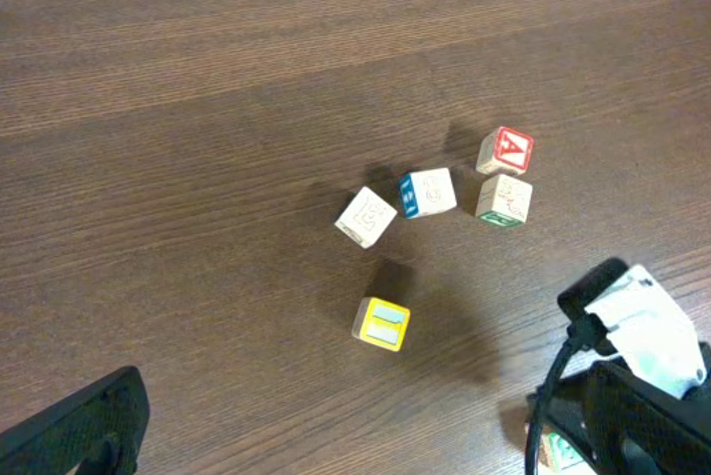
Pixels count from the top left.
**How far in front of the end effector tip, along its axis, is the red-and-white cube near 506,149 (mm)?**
271 millimetres

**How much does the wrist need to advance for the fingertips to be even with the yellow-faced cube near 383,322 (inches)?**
6.9 inches

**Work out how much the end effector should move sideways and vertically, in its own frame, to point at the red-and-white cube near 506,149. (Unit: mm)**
108 millimetres to the right and 25 millimetres down

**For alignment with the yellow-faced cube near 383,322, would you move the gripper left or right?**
right

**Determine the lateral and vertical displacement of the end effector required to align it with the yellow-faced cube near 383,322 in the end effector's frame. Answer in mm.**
10 millimetres to the right and 119 millimetres down

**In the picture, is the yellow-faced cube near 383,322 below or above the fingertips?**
above

